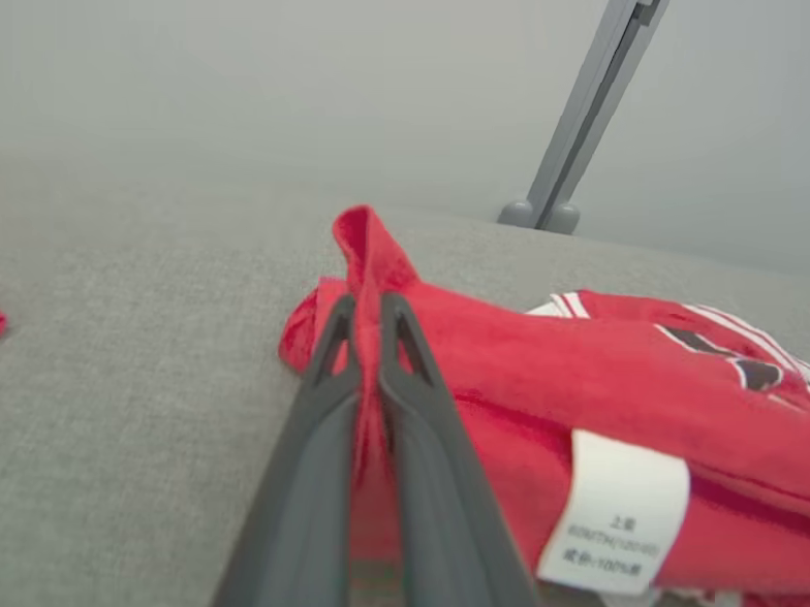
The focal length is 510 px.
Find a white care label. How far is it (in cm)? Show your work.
Location: (616, 533)
Endpoints: (598, 591), (635, 446)
Apparent size = sqrt((635 - 598)**2 + (591 - 446)**2) = 150 px
Actual size ~ 4.2 cm
Distance = focal length * actual size / apparent size = 510 * 4.2 / 150 = 14.3 cm
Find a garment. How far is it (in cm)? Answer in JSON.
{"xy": [657, 373], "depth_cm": 15.3}
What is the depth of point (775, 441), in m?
0.136
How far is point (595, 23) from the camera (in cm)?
53.1
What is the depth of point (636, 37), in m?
0.550
